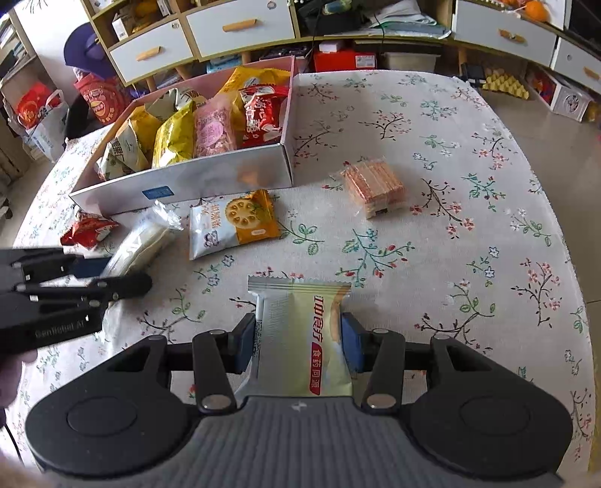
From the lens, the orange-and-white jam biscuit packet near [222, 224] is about 0.20m away.
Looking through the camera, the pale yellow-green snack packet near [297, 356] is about 0.12m away.
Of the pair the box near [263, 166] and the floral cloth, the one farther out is the box.
